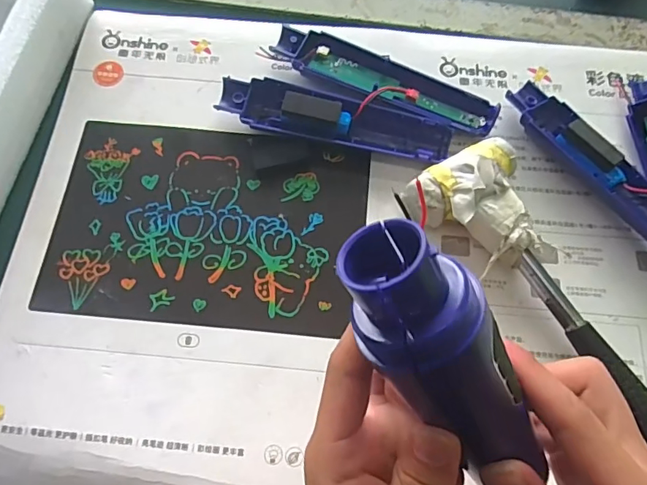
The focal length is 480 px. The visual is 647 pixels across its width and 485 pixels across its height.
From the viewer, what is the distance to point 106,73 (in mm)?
377

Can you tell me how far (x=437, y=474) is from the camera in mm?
167

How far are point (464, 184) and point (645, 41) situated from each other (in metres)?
0.24

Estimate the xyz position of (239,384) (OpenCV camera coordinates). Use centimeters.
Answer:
(-5.1, 8.7, 29.3)

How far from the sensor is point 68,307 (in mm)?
312

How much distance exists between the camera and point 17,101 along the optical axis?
0.33 meters

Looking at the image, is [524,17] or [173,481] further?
[524,17]

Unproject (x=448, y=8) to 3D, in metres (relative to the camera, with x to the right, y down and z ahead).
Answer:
(0.107, -0.199, 0.410)

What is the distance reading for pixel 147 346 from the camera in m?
0.30

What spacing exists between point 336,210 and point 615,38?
28.6 cm

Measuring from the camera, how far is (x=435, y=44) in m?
0.39

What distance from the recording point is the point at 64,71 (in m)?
0.37

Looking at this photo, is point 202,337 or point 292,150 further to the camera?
point 292,150

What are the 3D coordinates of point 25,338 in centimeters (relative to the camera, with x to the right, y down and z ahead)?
(-18.8, 6.1, 30.4)

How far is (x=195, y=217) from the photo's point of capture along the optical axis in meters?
0.34

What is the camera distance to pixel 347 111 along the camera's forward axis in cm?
35.0

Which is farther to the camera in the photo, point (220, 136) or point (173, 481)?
point (220, 136)

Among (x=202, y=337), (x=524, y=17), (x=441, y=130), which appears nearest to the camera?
(x=202, y=337)

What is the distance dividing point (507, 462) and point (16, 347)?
288mm

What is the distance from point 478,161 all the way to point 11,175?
12.68 inches

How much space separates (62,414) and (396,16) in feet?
1.26

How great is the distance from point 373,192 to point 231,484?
0.680ft

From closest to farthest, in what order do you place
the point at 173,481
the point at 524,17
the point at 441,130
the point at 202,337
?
the point at 173,481
the point at 202,337
the point at 441,130
the point at 524,17
